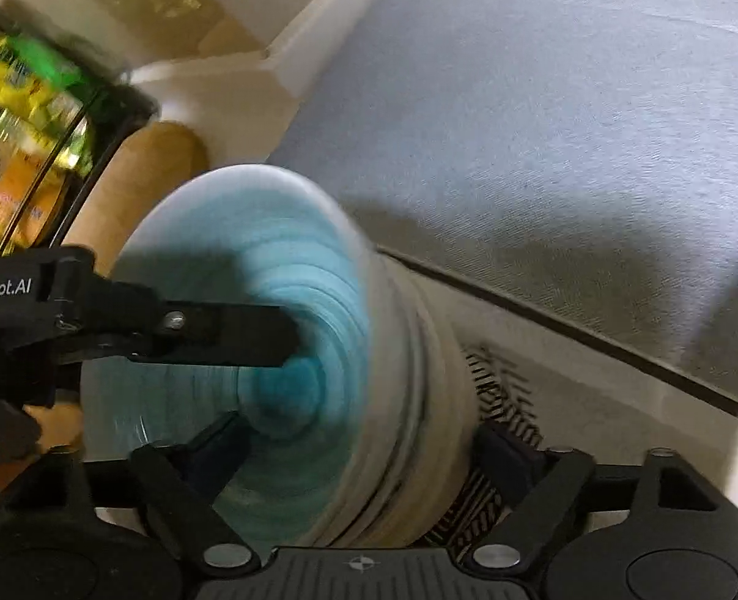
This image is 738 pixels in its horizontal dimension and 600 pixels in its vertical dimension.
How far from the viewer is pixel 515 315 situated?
0.167 metres

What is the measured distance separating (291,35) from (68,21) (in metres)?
0.311

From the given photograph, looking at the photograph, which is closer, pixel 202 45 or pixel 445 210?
pixel 445 210

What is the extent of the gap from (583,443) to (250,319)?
117 millimetres

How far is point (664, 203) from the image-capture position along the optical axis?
0.150 m

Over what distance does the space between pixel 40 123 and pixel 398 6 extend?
1.239 feet

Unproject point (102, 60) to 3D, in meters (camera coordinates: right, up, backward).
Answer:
(-0.282, 0.259, -0.382)

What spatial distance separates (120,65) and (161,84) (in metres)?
0.096

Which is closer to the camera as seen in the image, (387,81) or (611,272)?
(611,272)

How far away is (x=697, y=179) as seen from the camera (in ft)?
0.477

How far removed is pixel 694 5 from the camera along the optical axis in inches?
6.53

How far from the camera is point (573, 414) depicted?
0.143 m

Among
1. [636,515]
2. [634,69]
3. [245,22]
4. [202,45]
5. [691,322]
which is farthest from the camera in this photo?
[202,45]

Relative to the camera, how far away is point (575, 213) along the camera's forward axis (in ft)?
0.551

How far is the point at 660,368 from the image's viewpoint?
0.435 feet

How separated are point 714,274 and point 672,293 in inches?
0.76

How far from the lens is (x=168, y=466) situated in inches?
3.18

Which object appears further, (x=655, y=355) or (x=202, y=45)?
(x=202, y=45)

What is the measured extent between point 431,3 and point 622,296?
8.87 inches

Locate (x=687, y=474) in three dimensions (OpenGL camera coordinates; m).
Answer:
(0.064, -0.034, -0.071)

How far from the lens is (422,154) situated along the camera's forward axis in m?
0.217

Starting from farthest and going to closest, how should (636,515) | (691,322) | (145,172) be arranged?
(145,172) > (691,322) > (636,515)

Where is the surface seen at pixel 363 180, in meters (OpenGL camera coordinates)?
(-0.003, 0.061, -0.229)
